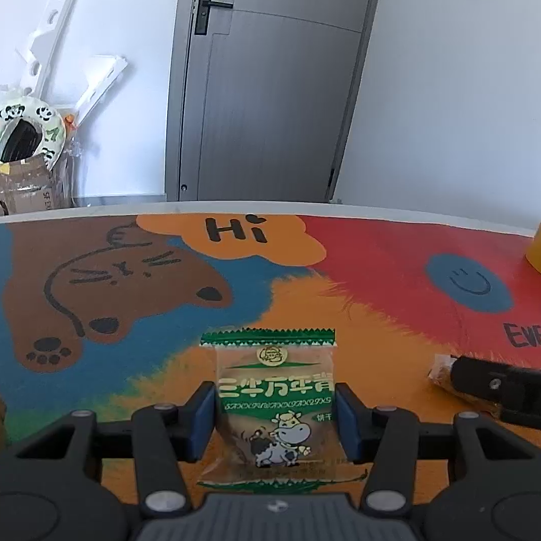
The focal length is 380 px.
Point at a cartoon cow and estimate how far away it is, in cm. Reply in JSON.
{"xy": [281, 446], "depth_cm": 13.1}
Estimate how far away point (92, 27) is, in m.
1.085
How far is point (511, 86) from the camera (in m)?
0.733
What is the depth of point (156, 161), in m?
1.576
